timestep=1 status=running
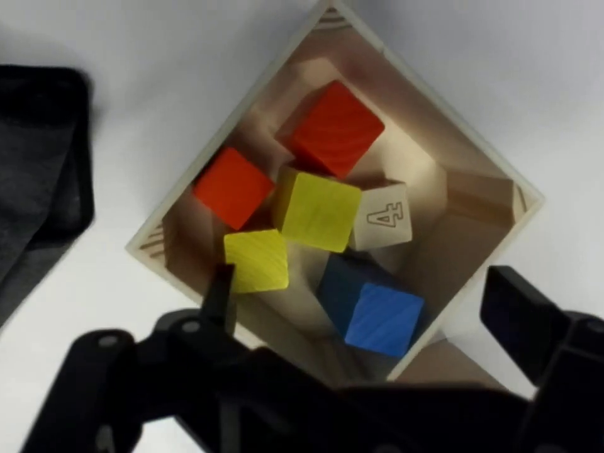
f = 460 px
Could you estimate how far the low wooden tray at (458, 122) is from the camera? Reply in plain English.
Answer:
In camera coordinates, the low wooden tray at (458, 122) has a depth of 20.4 centimetres.
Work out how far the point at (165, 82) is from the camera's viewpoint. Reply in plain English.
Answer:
In camera coordinates, the point at (165, 82) has a depth of 23.4 centimetres.
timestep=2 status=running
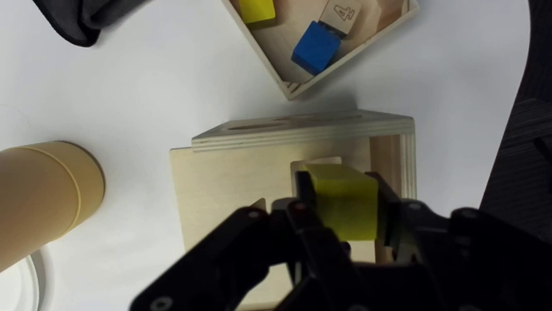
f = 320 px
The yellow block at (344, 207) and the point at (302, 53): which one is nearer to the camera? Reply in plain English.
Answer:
Weighing the yellow block at (344, 207) against the point at (302, 53) for camera distance, the nearer is the yellow block at (344, 207).
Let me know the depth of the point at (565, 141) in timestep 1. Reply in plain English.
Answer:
The photo places the point at (565, 141) in timestep 1 at a depth of 28.0 centimetres.
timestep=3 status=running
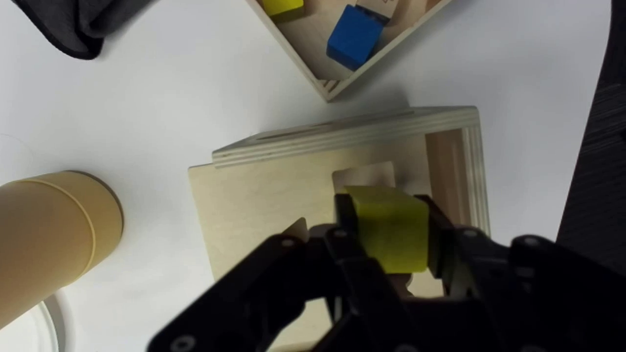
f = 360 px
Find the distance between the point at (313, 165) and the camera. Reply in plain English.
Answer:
As far as I can tell, the point at (313, 165) is 19.8 centimetres from the camera.
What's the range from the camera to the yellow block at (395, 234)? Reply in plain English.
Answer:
The z-distance from the camera to the yellow block at (395, 234) is 14.7 centimetres.
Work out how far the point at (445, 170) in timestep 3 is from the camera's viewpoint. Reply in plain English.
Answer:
The point at (445, 170) in timestep 3 lies at roughly 21.1 centimetres from the camera.
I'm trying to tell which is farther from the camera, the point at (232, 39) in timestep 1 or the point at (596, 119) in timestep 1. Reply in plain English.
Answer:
Of the point at (232, 39) in timestep 1 and the point at (596, 119) in timestep 1, the one farther from the camera is the point at (596, 119) in timestep 1.
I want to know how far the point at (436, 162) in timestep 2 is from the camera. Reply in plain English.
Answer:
The z-distance from the camera to the point at (436, 162) in timestep 2 is 34.6 centimetres.
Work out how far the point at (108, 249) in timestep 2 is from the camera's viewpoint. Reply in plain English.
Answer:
Along the camera's viewing axis, the point at (108, 249) in timestep 2 is 36.4 centimetres out.
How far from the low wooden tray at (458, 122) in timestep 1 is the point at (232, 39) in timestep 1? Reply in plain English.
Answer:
The straight-line distance between the point at (232, 39) in timestep 1 and the low wooden tray at (458, 122) in timestep 1 is 12.0 centimetres.
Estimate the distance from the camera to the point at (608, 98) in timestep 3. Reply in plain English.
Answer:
Relative to the camera, the point at (608, 98) in timestep 3 sits at a depth of 111.6 centimetres.
